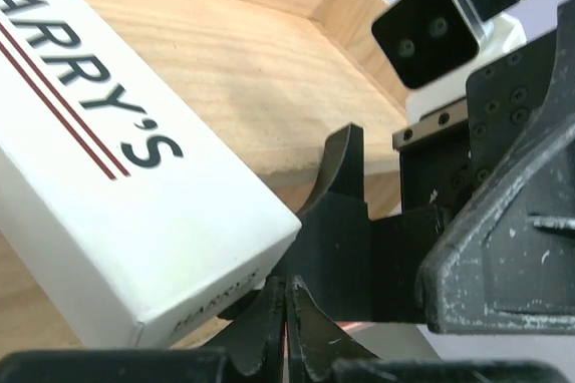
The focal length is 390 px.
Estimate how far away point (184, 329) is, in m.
0.100
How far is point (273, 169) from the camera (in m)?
0.187
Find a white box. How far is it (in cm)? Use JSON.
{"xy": [134, 218], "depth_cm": 8.8}
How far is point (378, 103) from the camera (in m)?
0.316
